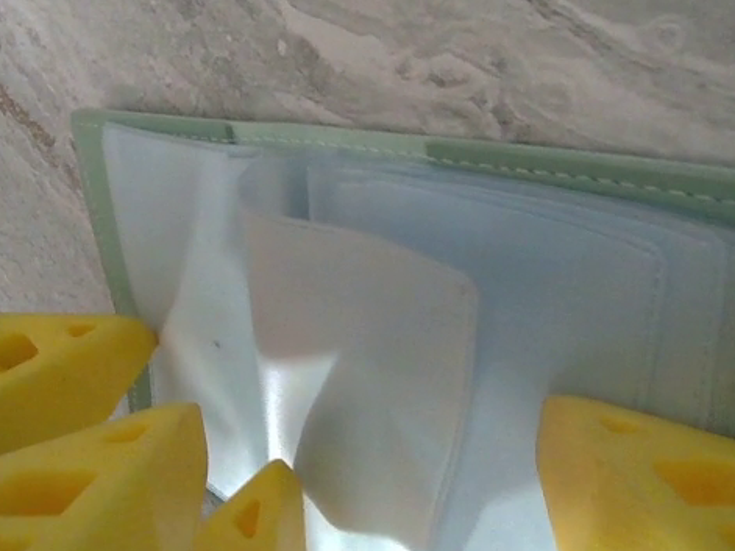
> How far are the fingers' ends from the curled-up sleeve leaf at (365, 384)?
2.3cm.
